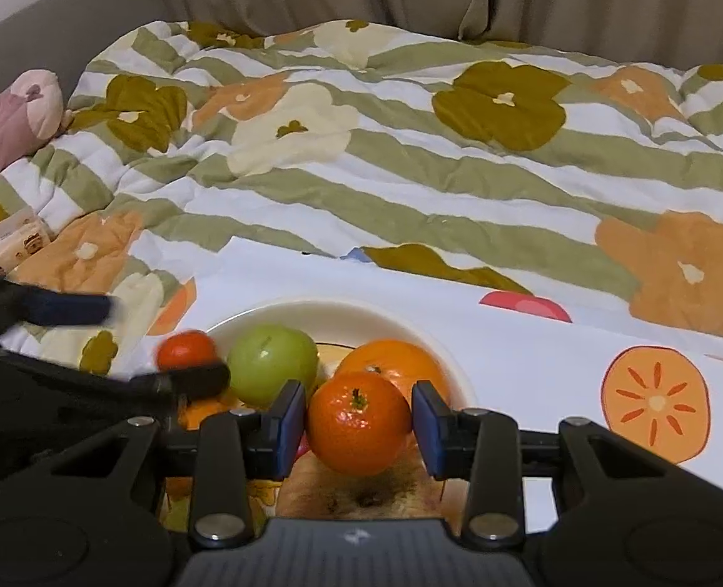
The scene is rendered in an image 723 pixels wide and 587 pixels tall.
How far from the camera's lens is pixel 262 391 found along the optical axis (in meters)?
0.246

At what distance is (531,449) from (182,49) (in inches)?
52.21

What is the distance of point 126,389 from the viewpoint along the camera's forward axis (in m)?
0.139

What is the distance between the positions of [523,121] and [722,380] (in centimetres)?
61.7

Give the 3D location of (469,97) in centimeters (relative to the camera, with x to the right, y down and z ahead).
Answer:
(20.9, -37.5, 82.6)

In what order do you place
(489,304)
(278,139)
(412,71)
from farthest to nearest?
(412,71)
(278,139)
(489,304)

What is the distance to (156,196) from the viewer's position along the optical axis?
793 millimetres

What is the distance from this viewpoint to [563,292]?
52.9 centimetres

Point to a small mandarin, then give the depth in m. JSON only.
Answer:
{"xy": [359, 431], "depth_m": 0.129}

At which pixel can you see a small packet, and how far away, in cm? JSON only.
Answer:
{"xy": [9, 244], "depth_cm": 64.6}

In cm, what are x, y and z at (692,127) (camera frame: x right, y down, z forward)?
(71.0, -34.9, 76.5)

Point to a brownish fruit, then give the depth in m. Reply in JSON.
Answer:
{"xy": [365, 493], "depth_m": 0.177}

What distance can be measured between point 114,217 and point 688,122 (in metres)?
1.180

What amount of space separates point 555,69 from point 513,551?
110.2 cm

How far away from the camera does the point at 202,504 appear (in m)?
0.064

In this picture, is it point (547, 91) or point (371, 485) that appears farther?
point (547, 91)

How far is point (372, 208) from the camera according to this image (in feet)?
2.274

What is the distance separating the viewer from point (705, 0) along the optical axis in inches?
29.35

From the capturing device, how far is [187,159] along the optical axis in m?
0.834

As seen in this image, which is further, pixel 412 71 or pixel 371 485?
pixel 412 71
